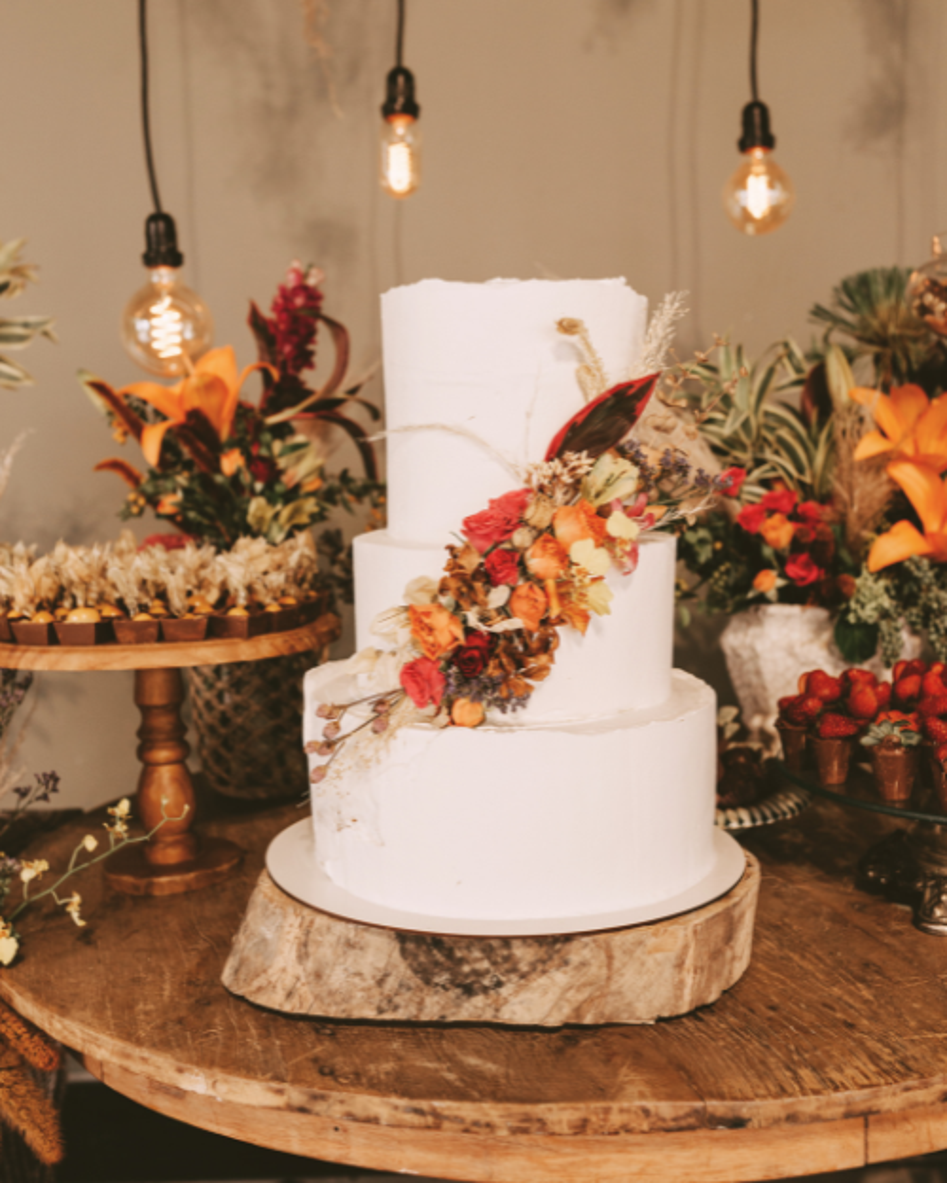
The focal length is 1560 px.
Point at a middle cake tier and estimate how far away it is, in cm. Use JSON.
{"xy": [580, 659], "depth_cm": 98.2}
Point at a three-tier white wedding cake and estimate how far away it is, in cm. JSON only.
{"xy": [601, 699], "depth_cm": 99.4}
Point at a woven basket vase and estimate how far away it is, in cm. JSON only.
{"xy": [252, 725], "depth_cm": 138.1}
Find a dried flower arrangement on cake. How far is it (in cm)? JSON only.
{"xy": [529, 570], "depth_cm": 94.8}
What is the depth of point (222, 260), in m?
1.66
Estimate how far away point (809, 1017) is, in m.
0.97
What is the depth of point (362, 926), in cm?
96.0
